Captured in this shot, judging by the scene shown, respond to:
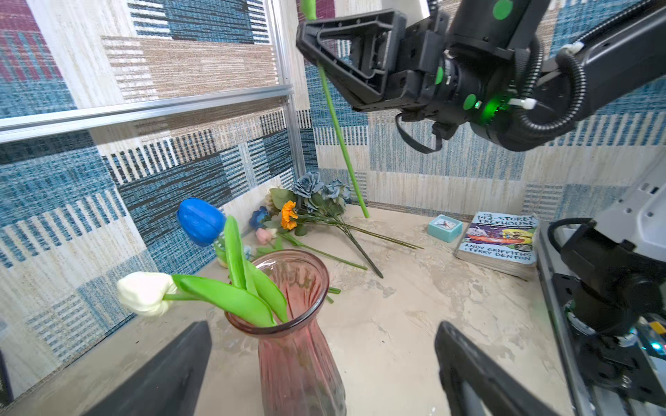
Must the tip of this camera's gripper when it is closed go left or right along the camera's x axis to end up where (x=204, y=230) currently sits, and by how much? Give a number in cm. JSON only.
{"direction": "left", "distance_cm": 10.2}

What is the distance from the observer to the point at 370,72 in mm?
199

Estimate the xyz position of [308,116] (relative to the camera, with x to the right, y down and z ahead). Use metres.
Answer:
(-0.042, -0.290, 0.855)

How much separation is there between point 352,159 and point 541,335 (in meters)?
0.619

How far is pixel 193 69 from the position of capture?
0.576 meters

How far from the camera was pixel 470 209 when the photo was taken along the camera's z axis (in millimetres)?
684

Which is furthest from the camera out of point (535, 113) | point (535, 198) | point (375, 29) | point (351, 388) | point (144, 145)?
point (535, 198)

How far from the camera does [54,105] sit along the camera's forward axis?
1.300 feet

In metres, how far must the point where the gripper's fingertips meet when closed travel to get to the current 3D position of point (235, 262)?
0.146

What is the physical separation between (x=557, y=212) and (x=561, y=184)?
0.071 m

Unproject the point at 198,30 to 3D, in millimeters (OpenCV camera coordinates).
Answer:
(-299, -394, 575)

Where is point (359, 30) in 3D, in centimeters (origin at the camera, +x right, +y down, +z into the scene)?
(3.3, -13.3, 19.5)

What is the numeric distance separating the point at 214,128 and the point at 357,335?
596 millimetres

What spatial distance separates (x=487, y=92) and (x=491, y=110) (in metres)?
0.022

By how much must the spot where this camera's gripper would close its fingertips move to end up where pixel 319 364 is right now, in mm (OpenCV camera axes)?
(1, 108, 149)

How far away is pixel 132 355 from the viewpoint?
1.393 feet

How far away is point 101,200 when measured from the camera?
1.541ft

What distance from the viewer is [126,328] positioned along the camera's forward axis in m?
0.480

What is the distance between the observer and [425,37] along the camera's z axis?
7.02 inches

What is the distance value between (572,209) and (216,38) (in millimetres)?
978

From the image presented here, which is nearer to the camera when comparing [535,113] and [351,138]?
[535,113]

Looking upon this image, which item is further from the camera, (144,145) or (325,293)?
(144,145)

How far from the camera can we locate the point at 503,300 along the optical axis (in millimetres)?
422

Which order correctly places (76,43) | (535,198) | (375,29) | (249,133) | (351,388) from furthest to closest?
(249,133), (535,198), (76,43), (351,388), (375,29)

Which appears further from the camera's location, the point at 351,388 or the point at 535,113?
the point at 351,388

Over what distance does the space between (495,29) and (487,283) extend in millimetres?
422

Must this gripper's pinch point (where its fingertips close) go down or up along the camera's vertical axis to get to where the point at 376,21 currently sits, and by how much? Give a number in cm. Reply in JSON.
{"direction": "up", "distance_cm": 18.7}
